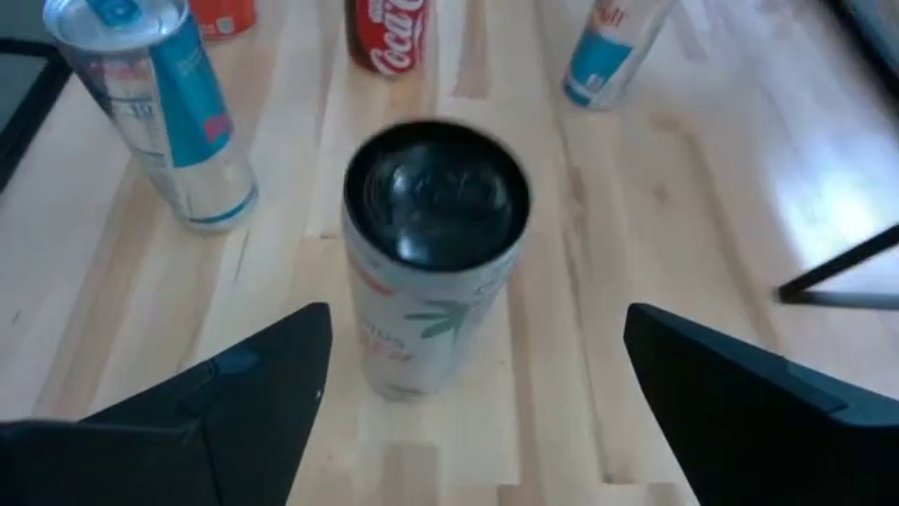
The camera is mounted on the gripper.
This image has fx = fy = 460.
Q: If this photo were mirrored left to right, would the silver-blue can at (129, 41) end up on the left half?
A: No
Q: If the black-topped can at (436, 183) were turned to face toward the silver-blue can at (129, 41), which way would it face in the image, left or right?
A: Left
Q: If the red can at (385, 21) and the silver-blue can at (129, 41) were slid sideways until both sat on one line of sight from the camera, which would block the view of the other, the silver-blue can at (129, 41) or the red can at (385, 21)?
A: The silver-blue can
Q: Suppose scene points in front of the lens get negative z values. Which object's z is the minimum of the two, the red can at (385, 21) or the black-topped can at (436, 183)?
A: The red can
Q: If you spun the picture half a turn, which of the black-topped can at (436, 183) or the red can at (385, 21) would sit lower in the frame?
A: The red can
